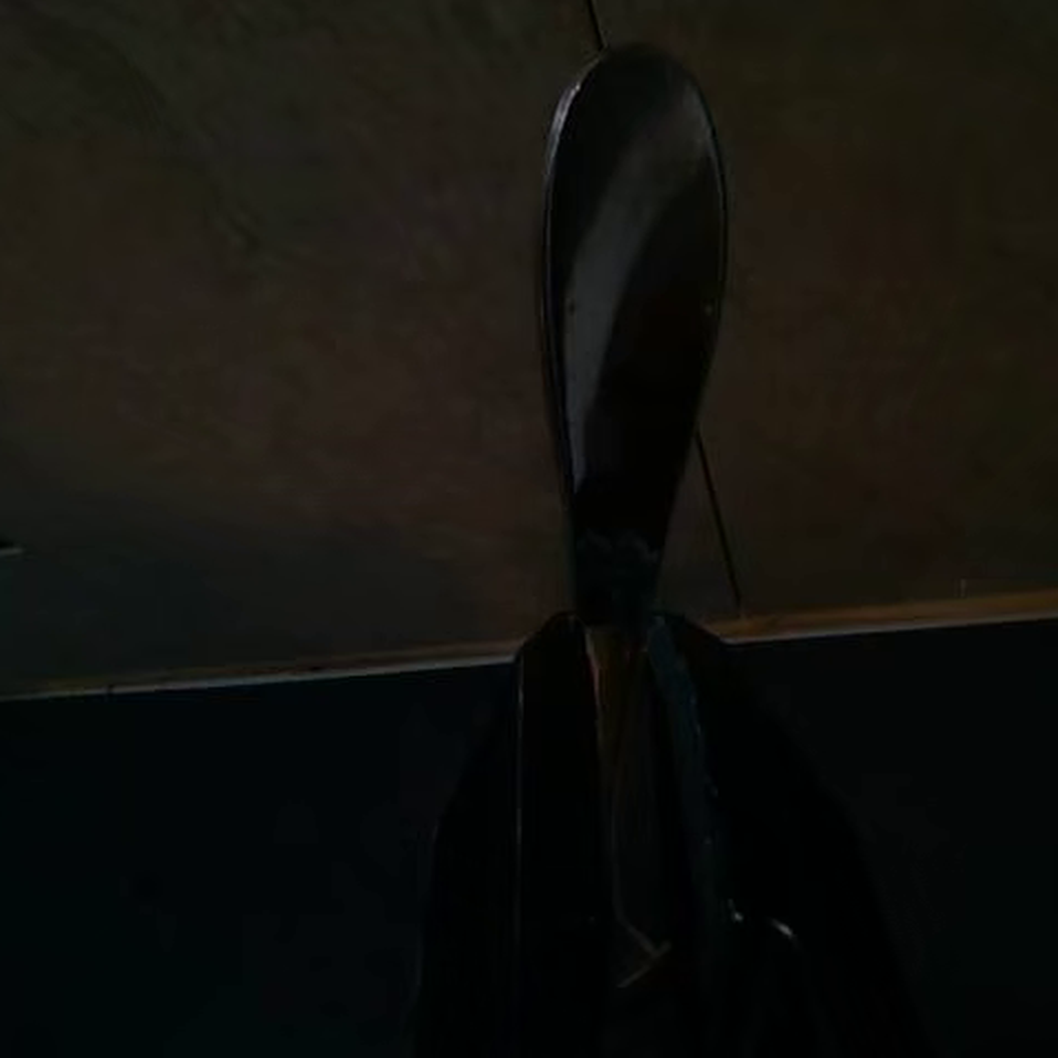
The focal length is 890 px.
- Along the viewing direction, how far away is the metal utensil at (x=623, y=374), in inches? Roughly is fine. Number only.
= 4
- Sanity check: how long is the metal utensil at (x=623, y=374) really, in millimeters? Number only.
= 65
